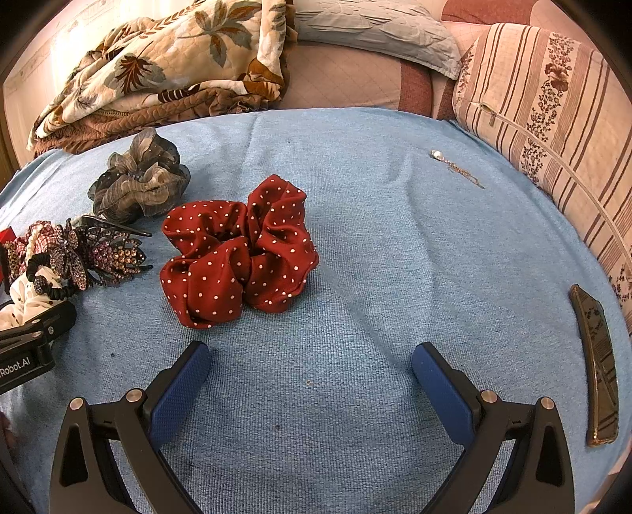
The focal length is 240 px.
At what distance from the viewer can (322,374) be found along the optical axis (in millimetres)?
104

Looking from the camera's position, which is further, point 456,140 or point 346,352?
point 456,140

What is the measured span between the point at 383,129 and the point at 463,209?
0.209m

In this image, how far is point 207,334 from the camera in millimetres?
112

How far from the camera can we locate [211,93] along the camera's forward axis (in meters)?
0.333

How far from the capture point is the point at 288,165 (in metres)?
0.219

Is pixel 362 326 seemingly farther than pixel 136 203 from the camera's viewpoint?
No

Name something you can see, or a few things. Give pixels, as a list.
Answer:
- leaf-print quilt (157, 75)
- striped pillow (553, 103)

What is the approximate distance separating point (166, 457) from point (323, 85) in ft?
1.847

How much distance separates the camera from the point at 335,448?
0.082 m

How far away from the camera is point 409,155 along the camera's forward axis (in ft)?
0.857

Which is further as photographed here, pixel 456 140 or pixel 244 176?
pixel 456 140

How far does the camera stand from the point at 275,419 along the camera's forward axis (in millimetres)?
89

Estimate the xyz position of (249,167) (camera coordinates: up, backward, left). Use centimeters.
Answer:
(10.3, -21.6, 6.2)

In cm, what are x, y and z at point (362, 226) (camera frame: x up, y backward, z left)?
(3.3, -16.7, -3.5)

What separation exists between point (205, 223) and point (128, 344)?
0.270ft

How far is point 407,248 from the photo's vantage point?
0.156 meters

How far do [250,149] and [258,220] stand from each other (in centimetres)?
16.4
